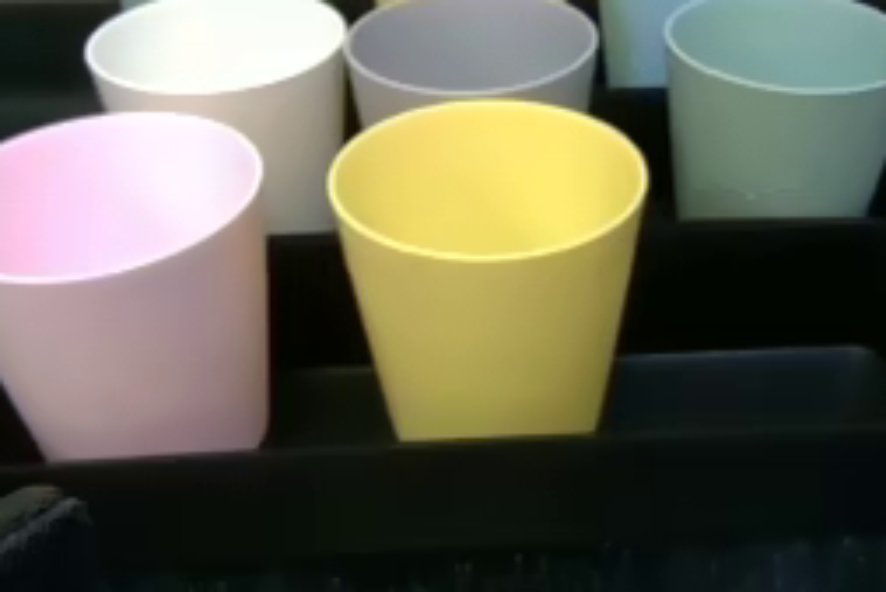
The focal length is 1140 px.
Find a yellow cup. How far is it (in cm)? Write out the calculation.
Pixel: (485, 190)
Opposite edges: (484, 101), (501, 433)
Span in pixels = sqrt((501 - 484)^2 + (433 - 101)^2) = 332 px
Physical span ≈ 8.9 cm
Depth = focal length * physical span / span in pixels = 1140 * 8.9 / 332 = 30.6 cm
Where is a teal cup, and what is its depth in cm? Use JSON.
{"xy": [789, 57], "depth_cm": 36.1}
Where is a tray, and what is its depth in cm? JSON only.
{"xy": [814, 369], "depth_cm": 33.7}
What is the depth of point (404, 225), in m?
0.299
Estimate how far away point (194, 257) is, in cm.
25.0
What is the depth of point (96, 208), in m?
0.295
